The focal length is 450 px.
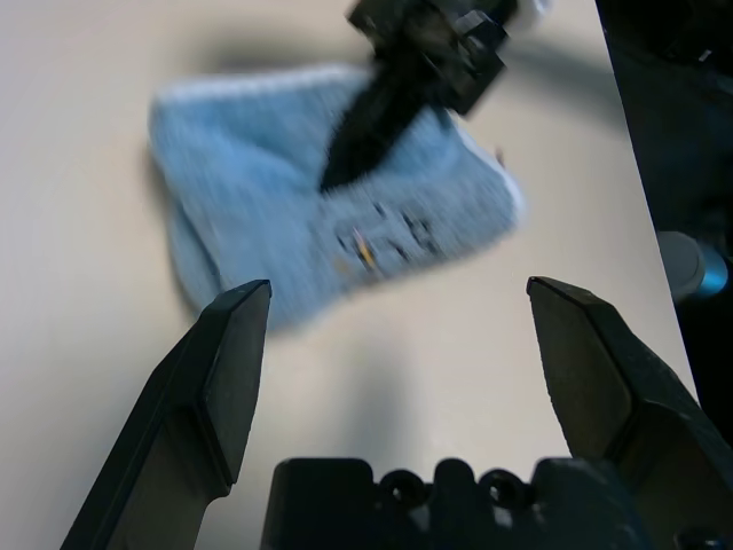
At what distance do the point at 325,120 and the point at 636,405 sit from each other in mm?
182

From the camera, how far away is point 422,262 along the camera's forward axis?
219 mm

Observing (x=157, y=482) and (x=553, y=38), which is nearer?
(x=157, y=482)

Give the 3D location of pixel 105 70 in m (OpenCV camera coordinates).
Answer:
(-0.141, -0.112, 0.243)

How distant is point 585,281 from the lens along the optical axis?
0.247 meters

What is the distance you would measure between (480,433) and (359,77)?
0.567 ft

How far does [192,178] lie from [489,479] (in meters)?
0.173

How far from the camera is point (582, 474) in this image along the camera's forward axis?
59 mm

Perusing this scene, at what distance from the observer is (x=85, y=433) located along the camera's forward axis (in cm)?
15.6

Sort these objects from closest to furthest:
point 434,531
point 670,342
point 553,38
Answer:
point 434,531, point 670,342, point 553,38

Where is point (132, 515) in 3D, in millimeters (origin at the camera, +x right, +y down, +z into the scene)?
(-32, 32, 61)

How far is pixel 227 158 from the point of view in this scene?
19.9 centimetres

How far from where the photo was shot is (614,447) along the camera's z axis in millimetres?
80

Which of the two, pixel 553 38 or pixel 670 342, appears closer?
pixel 670 342

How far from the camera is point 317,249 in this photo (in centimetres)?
20.1

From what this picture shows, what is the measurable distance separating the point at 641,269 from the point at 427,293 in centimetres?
13.8

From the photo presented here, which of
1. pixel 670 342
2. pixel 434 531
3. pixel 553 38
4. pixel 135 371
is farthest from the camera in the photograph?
pixel 553 38

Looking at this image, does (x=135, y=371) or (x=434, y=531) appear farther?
(x=135, y=371)

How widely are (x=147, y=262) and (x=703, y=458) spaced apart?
195 mm

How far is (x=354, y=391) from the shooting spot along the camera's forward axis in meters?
0.186

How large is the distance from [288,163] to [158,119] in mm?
58

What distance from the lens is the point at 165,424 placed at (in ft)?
0.233

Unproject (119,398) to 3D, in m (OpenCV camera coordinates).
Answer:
(-0.090, 0.044, 0.164)
